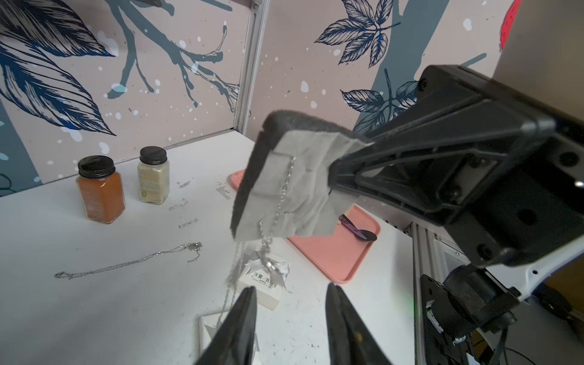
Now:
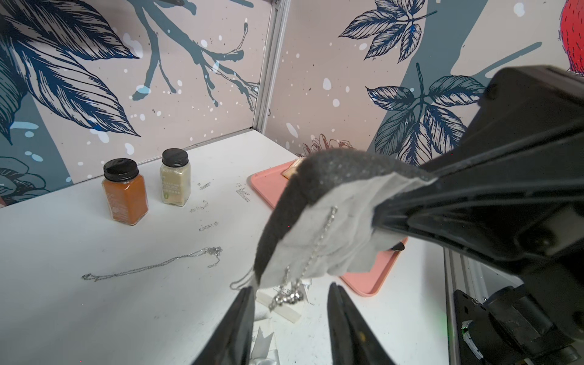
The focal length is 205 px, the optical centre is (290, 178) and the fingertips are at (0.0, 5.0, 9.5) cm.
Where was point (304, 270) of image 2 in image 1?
[274, 225]
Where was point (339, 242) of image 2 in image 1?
[302, 195]
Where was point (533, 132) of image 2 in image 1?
[440, 108]
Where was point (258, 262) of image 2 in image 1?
[234, 219]
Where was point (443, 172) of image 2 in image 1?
[379, 138]
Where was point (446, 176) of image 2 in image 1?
[381, 141]
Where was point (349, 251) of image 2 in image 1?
[311, 208]
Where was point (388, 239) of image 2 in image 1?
[344, 199]
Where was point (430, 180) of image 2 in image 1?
[369, 143]
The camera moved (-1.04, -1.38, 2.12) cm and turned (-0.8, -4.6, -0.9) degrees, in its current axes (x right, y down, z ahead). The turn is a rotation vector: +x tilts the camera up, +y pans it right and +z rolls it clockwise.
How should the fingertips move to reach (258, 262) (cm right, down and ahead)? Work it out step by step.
Match in image 1: (234, 219)
Lens distortion: small
With the camera's turn undone = (234, 219) rotated by (0.8, 4.6, 0.9) degrees = (251, 215)
Shift in y = 215 - 262 = -47 px
Pixels from centre = 215 - 178 = 37 px
Depth = (focal length × move down - pixels from centre × move ahead) / shift = (205 × (-1.38) - 37 × 2.12) / (-47) = (-282.9 - 78.44) / (-47) = -361.34 / (-47) = 7.7 cm
Right of the camera ≈ -1.2 cm
Down from the camera ≈ 2.9 cm
Offset = (right, down, depth) - fingertips = (-1.2, 2.9, 7.7) - (0.0, 5.0, 9.5) = (-1.2, -2.1, -1.8) cm
Would closing now pinch that exact spot? no
